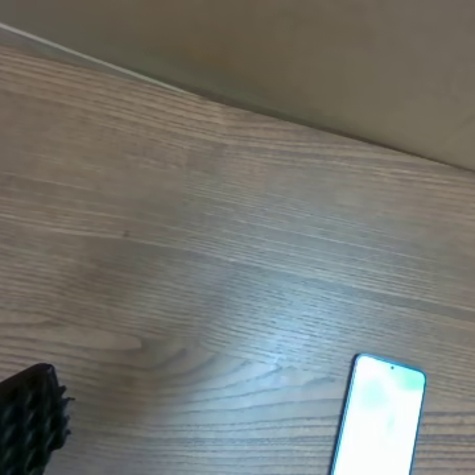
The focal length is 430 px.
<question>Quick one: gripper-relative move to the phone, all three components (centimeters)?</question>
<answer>Right: 10.7 centimetres / down: 26.3 centimetres / forward: 21.8 centimetres</answer>
